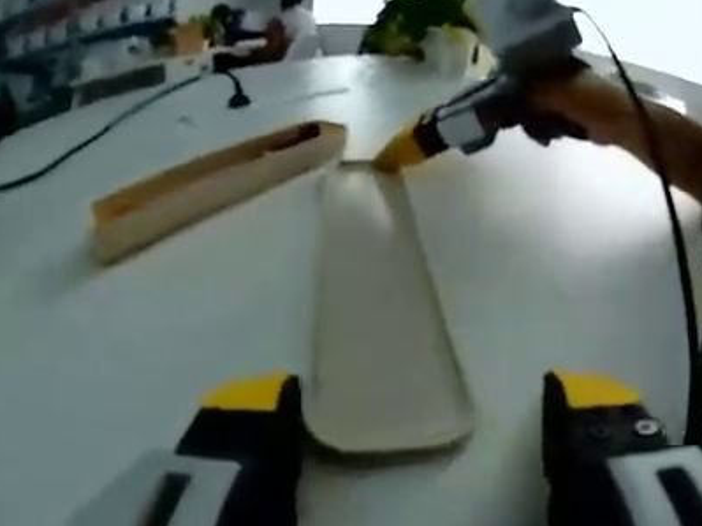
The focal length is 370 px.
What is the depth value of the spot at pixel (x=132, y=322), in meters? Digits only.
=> 0.158
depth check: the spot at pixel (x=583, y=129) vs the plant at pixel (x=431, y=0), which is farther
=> plant at pixel (x=431, y=0)
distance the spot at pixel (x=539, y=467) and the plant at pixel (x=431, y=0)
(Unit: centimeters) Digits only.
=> 104.8
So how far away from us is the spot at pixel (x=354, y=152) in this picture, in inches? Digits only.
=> 13.3
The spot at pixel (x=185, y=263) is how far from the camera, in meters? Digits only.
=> 0.197
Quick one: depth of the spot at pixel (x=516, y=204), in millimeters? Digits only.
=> 244
